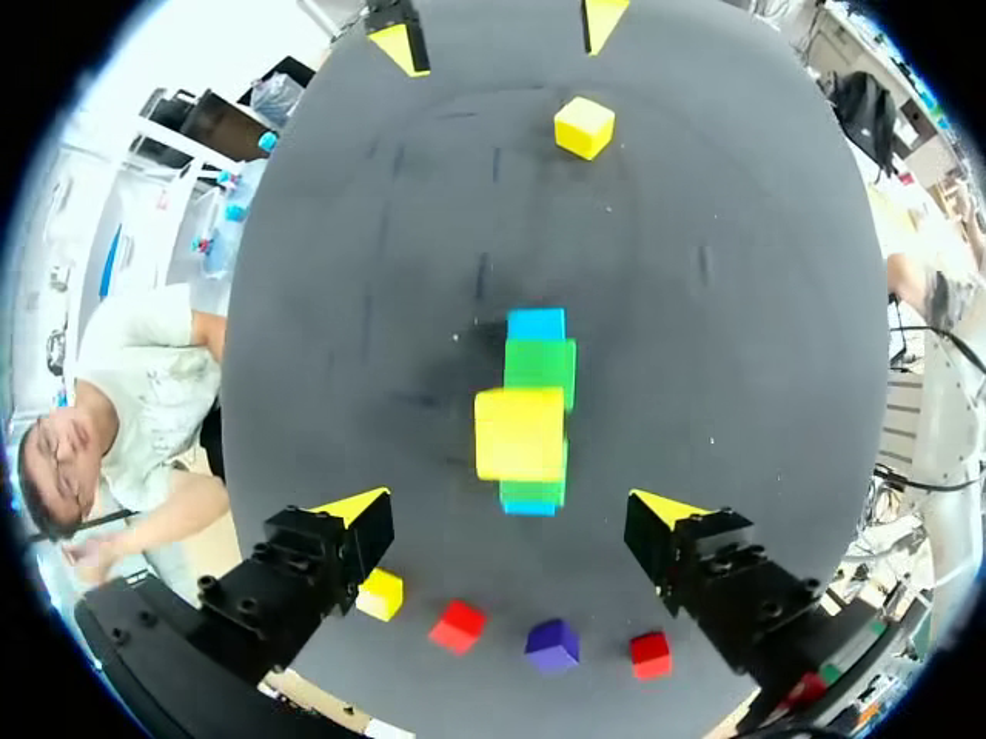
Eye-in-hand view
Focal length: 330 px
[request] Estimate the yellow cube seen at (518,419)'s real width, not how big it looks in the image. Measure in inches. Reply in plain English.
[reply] From the image, the width of the yellow cube seen at (518,419) is estimated at 1.2 inches.
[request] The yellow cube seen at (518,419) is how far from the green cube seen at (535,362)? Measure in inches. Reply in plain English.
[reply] Straight-line distance, the green cube seen at (535,362) to the yellow cube seen at (518,419): 1.4 inches.
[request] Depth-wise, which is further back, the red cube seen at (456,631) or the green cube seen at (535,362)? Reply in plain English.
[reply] Of the red cube seen at (456,631) and the green cube seen at (535,362), the one sitting further away is the red cube.
